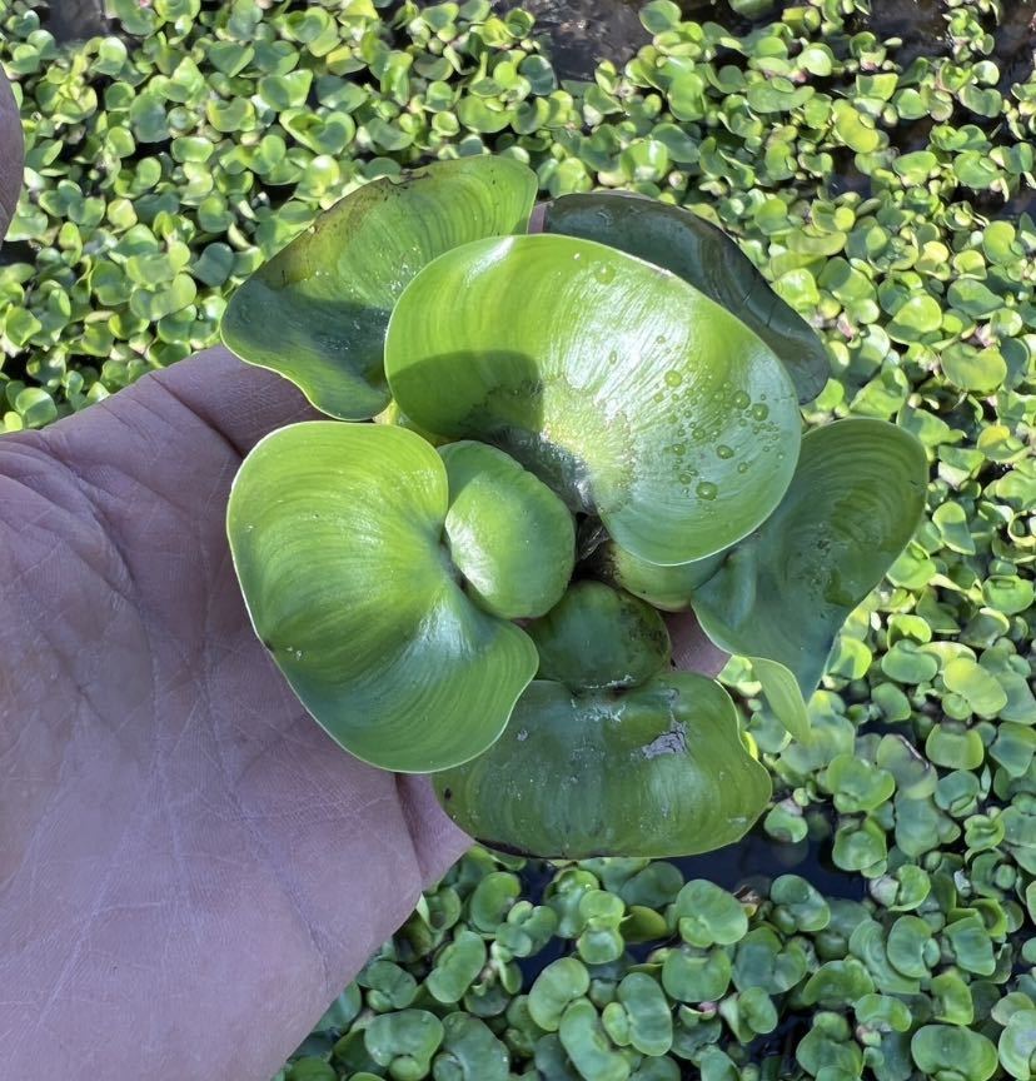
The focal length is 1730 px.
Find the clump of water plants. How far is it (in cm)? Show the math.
Position in the image: (548, 502)
Edge pixels: (353, 197), (753, 817)
Span in pixels = √((753 − 353)² + (817 − 197)²) = 738 px
Physical span ≈ 11.1 cm
Depth = focal length × physical span ÷ span in pixels = 1730 × 11.1 ÷ 738 = 26.0 cm
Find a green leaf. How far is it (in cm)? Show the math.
Position in the image: (599, 385)
Edge pixels: (408, 288), (783, 483)
Span in pixels = √((783 − 408)² + (483 − 288)²) = 423 px
Physical span ≈ 6.1 cm
Depth = focal length × physical span ÷ span in pixels = 1730 × 6.1 ÷ 423 = 24.9 cm
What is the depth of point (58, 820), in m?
0.265
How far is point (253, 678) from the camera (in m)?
0.290
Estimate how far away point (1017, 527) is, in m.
0.377
